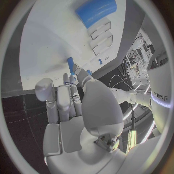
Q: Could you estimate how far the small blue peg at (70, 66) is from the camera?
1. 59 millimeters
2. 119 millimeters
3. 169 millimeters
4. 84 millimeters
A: 2. 119 millimeters
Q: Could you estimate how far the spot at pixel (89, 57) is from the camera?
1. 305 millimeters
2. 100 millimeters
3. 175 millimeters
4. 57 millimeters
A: 3. 175 millimeters
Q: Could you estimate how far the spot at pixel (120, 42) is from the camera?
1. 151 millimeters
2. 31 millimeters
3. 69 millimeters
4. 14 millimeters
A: 1. 151 millimeters
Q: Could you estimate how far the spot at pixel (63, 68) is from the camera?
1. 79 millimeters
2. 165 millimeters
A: 2. 165 millimeters
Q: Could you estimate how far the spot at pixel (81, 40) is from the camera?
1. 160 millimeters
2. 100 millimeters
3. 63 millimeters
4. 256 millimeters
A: 2. 100 millimeters
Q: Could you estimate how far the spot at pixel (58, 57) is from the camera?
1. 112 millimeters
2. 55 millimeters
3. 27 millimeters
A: 1. 112 millimeters
